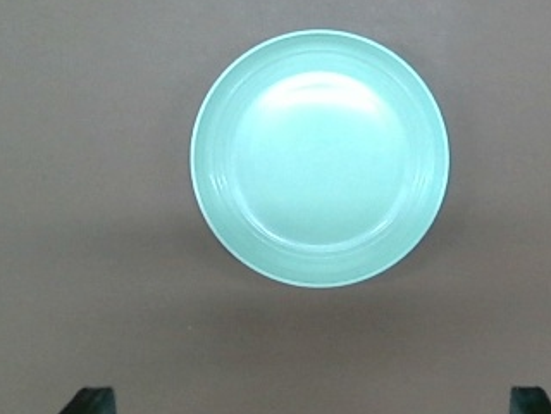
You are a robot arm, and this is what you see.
How about the plate near column 319, row 142, does it exceed 470 millimeters across?
A. Yes B. No
B. No
